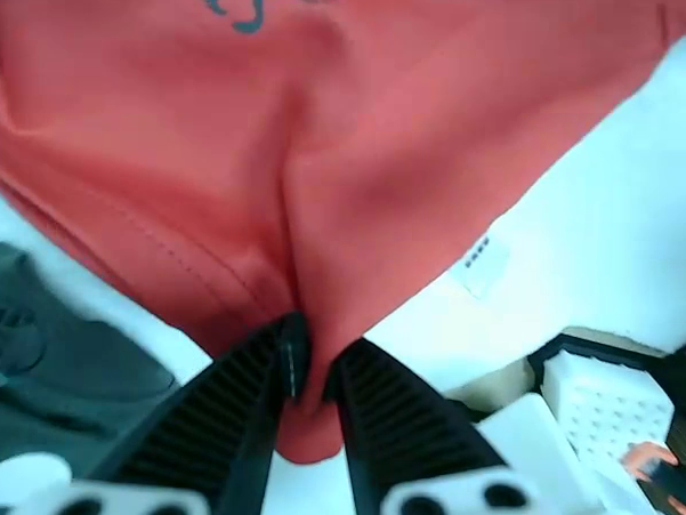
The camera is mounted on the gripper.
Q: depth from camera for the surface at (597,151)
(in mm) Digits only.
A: 173
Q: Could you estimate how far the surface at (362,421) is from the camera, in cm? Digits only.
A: 9.6
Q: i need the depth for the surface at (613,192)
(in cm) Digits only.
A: 18.1
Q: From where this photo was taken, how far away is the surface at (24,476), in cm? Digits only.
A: 17.4
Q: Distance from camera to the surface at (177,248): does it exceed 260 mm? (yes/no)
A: no
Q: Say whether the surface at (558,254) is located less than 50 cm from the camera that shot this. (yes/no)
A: yes
